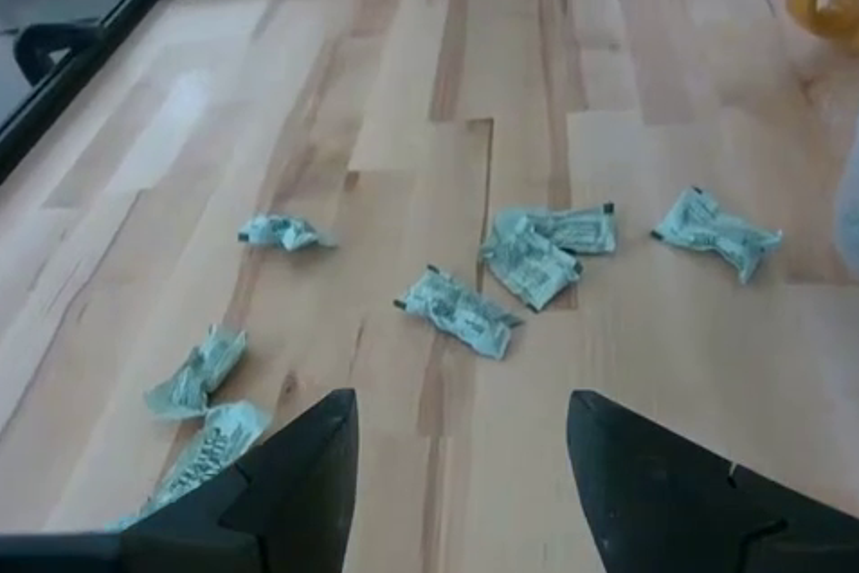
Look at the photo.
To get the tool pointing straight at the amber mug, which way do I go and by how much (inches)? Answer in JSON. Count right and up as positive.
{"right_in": 9.1, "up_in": 3.9}
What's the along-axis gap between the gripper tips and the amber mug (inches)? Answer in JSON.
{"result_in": 10.4}
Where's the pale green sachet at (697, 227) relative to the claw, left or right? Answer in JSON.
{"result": "right"}
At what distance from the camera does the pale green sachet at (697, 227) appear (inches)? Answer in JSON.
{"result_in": 10.6}
